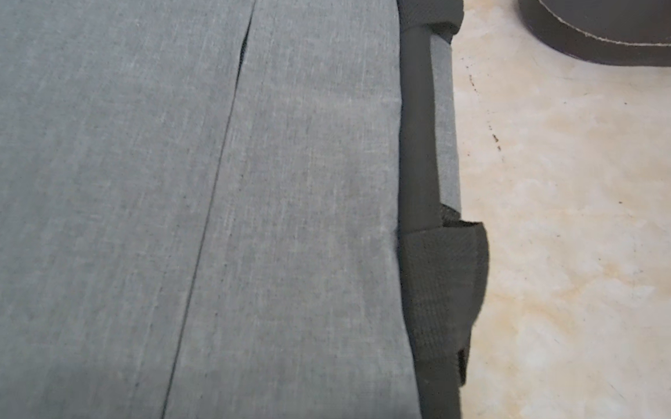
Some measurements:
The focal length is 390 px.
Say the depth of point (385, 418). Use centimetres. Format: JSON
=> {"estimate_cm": 10.2}
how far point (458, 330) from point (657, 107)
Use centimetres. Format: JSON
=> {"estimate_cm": 27.1}
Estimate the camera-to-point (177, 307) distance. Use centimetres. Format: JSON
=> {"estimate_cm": 10.2}
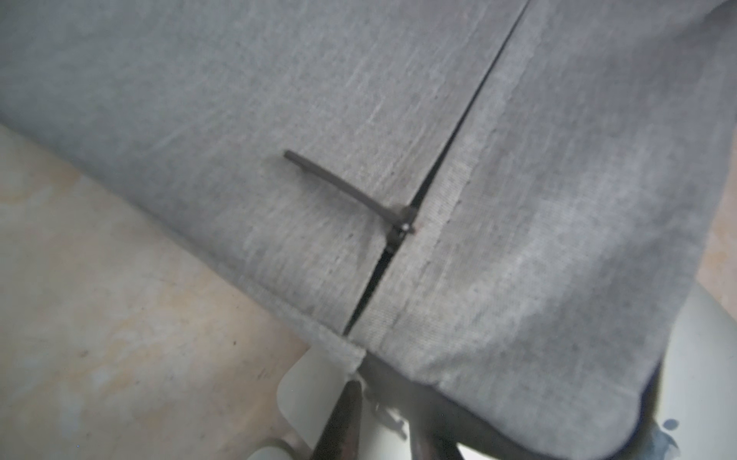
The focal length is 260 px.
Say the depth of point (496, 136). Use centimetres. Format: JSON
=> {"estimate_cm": 7.3}
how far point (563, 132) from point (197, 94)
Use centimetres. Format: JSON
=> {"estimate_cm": 10.2}
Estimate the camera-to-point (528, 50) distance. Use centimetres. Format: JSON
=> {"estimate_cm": 8.1}
